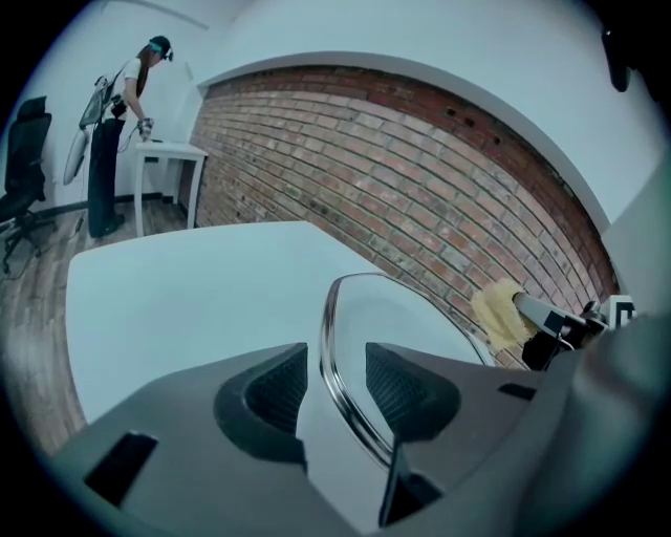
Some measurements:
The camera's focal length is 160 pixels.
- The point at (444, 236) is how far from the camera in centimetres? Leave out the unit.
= 49
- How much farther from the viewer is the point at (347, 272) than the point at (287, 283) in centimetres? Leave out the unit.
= 13
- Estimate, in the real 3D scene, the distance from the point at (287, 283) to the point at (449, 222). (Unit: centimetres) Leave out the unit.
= 54
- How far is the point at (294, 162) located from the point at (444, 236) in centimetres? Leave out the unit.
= 70
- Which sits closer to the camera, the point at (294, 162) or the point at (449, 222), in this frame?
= point at (449, 222)
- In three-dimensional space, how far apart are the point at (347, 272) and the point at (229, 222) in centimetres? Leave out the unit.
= 100
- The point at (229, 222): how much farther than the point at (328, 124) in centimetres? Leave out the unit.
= 40
